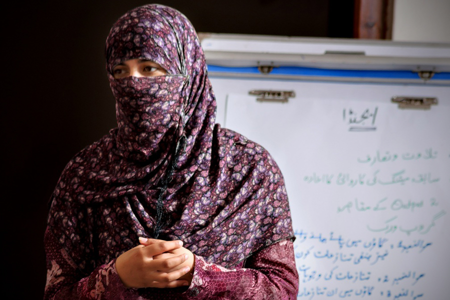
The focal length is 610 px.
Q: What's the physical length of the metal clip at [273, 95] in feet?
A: 0.3 ft
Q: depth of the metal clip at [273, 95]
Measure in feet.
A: 4.5 ft
